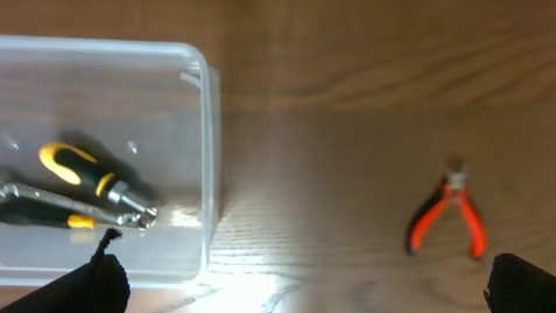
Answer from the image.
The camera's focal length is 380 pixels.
Along its longest axis, the yellow-and-black screwdriver handle at column 72, row 165 measures 7.4 cm.
The depth at the yellow-and-black screwdriver handle at column 72, row 165 is 35.4 cm.
The yellow-and-black screwdriver handle at column 72, row 165 is approximately 3.1 cm in width.
